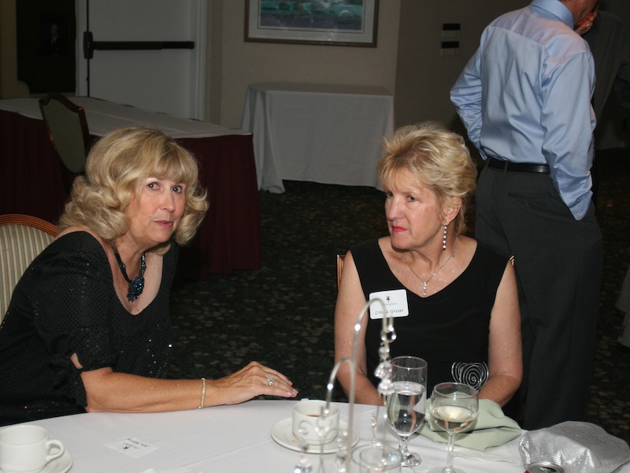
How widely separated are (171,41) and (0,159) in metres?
2.63

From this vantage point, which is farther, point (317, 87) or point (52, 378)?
point (317, 87)

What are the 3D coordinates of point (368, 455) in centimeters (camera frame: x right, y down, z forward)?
(8, 33, 122)

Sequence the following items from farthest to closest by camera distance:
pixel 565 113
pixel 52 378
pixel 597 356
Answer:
1. pixel 597 356
2. pixel 565 113
3. pixel 52 378

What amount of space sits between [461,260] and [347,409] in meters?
0.66

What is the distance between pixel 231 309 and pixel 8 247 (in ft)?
6.91

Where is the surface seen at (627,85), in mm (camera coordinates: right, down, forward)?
(1457, -704, 3736)

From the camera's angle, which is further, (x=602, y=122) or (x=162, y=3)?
(x=602, y=122)

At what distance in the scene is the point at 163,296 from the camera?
2057 millimetres

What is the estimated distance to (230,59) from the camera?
298 inches

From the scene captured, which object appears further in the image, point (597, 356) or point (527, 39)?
point (597, 356)

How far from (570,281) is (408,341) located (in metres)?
0.98

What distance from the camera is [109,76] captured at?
6937mm

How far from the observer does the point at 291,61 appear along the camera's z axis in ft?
24.8

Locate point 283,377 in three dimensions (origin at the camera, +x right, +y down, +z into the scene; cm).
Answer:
(-7, 31, 176)

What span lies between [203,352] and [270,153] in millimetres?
3396

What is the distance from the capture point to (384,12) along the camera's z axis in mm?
7406

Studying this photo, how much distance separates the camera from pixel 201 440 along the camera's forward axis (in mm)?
1513

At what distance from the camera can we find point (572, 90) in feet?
8.91

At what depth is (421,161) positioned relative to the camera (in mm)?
2038

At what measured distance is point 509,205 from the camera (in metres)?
2.91

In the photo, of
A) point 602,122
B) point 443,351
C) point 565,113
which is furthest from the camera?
point 602,122

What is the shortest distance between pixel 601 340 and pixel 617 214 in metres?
2.95
